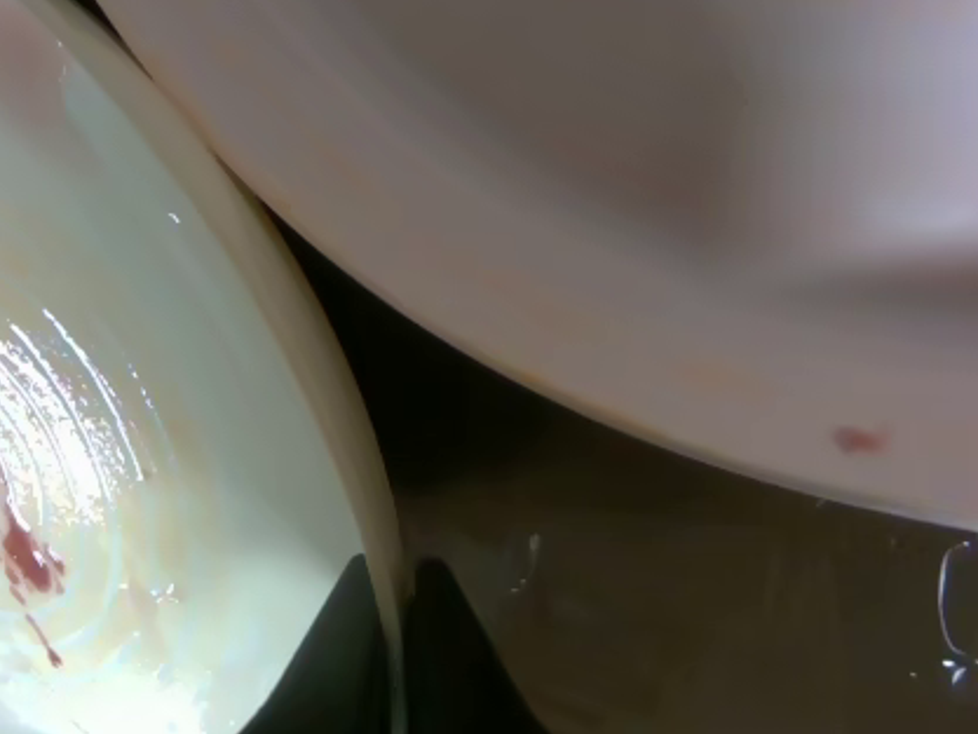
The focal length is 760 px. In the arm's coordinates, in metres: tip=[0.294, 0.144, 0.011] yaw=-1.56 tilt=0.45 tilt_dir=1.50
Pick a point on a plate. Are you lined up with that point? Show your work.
Plate: pixel (484, 71)
Going straight down, the gripper lands at: (450, 511)
Gap right in the picture ≈ 0.003 m
Gap up in the picture ≈ 0.061 m
Picture right, in the arm's axes = (cos(yaw), sin(yaw)) = (cos(-1.56), sin(-1.56)) = (0.011, -1.000)
Picture up, in the arm's axes = (-sin(yaw), cos(yaw)) = (1.000, 0.011)
Move = gap right × picture right + gap up × picture up = 0.003 × (0.011, -1.000) + 0.061 × (1.000, 0.011) = (0.061, -0.002) m
Target = tip + move = (0.294, 0.144) + (0.061, -0.002) = (0.355, 0.142) m
Distance to move = √(0.061² + (-0.002)²) = 0.061 m
Lined up (within 0.02 m)? 0.061 ≥ 0.02, so no
